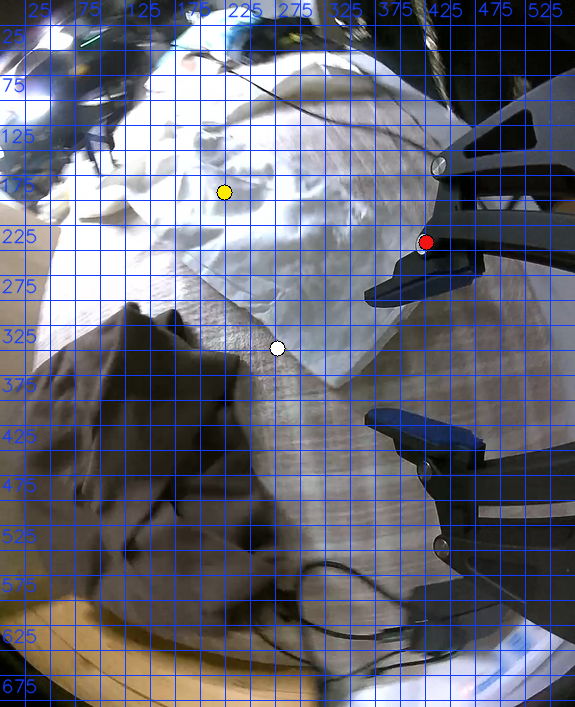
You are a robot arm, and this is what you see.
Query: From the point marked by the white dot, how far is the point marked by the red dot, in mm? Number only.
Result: 154
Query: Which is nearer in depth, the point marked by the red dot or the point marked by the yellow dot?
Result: point marked by the red dot
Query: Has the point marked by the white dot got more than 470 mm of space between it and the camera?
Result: no
